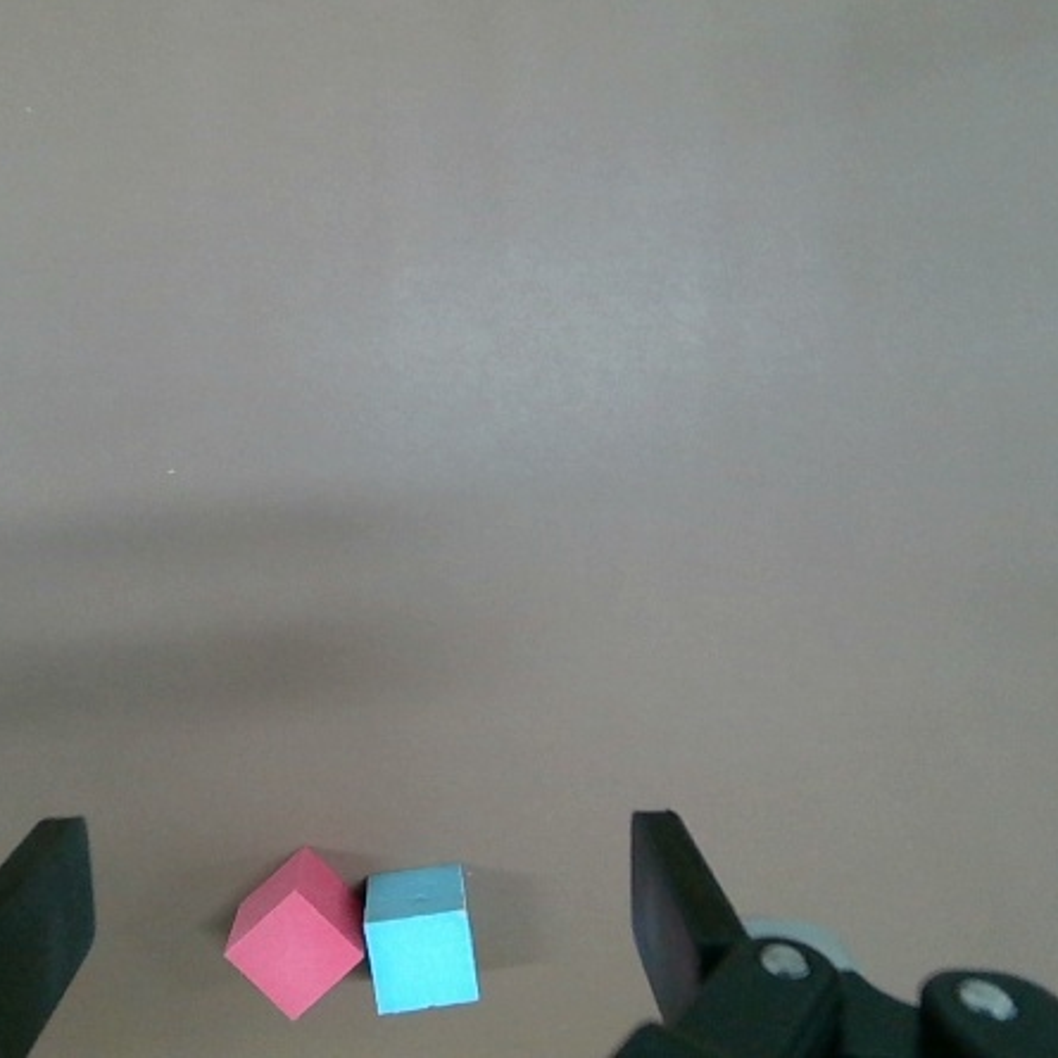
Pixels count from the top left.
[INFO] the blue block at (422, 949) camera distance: 547 mm
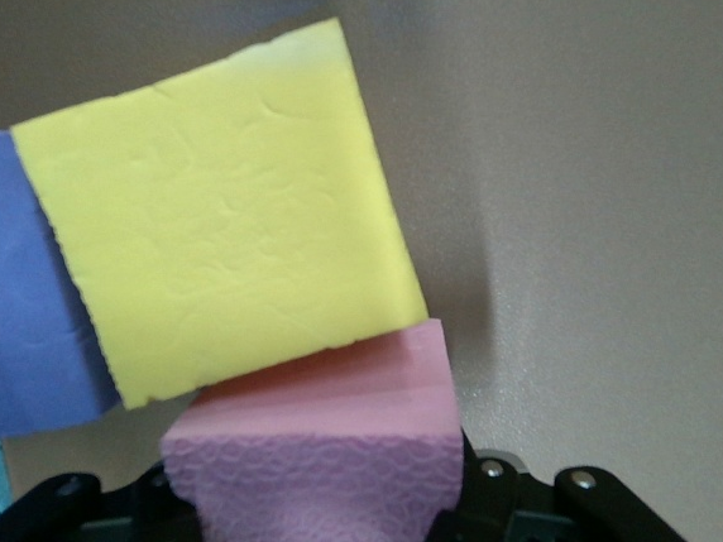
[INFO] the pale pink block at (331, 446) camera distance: 93 mm
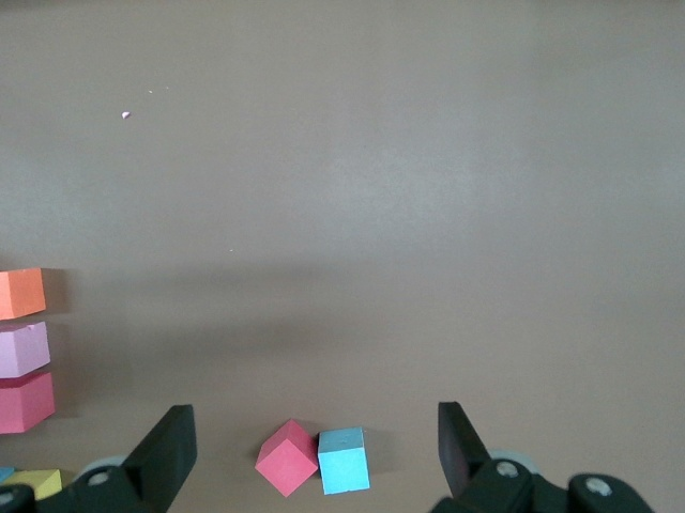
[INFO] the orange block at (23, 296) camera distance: 530 mm
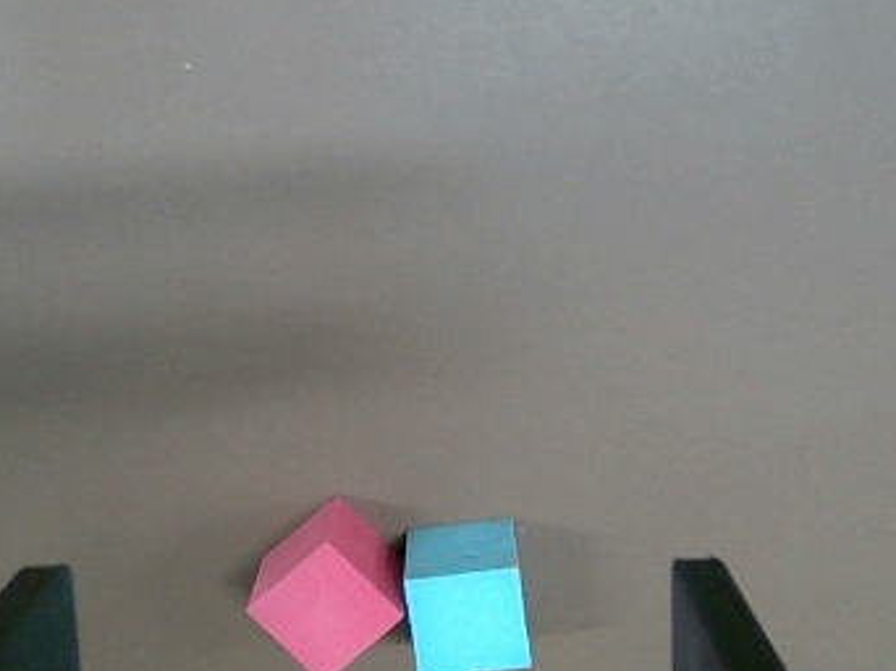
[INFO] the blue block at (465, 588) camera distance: 535 mm
